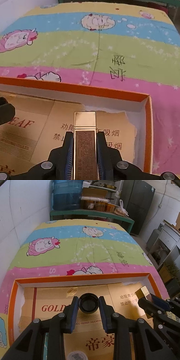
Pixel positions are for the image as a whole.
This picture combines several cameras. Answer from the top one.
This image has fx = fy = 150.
Depth of the gold cigarette box seen at (84, 140) from the viewer (mm)? Roughly is fine.
Answer: 108
dist the surface at (23, 169) to the gold cigarette box seen at (84, 140) (mm)? Roughly is fine.
Answer: 80
Which is closer: the surface at (26, 49), the surface at (147, 123)?
Answer: surface at (147, 123)
